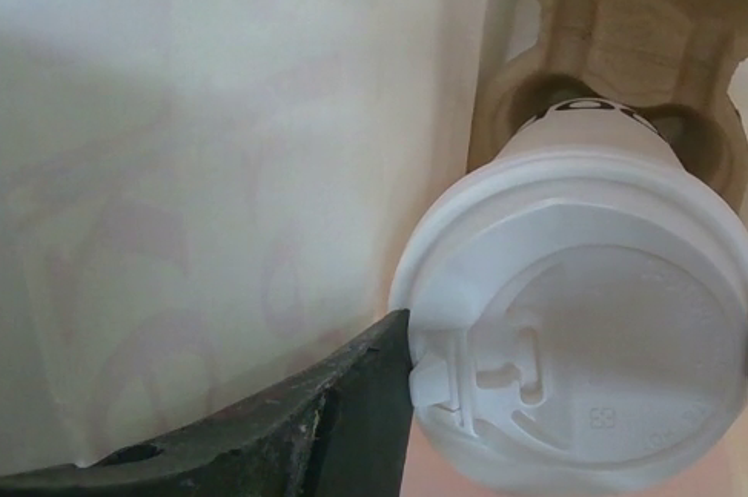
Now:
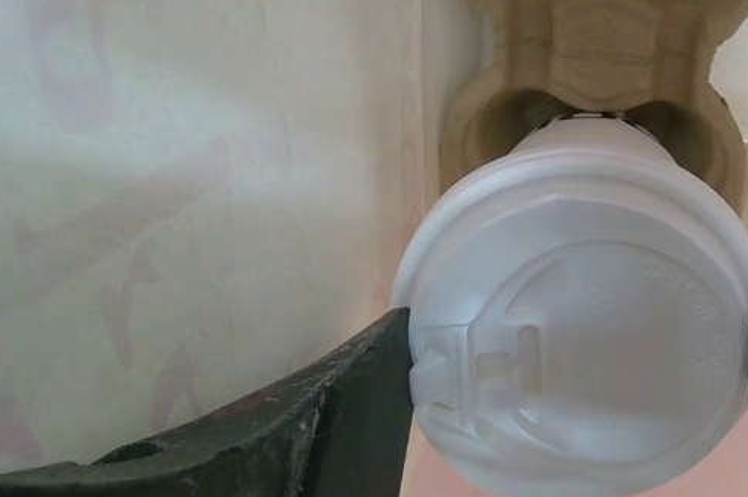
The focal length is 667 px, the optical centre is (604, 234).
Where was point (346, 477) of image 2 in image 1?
on the gripper
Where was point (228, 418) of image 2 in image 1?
on the gripper
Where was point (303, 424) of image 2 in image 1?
on the gripper
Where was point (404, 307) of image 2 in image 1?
on the gripper
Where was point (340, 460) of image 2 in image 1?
on the gripper
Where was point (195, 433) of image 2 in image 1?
on the gripper
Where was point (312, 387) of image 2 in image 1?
on the gripper
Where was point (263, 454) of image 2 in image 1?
on the gripper
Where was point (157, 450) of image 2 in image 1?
on the gripper
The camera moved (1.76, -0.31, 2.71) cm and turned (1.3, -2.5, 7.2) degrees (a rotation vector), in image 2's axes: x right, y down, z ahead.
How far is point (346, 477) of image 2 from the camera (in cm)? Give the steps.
In image 1: it moves with the camera, so can't triangulate
Estimated depth ≈ 10.2 cm
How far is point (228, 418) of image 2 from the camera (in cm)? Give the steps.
In image 1: it moves with the camera, so can't triangulate
Estimated depth ≈ 8.8 cm
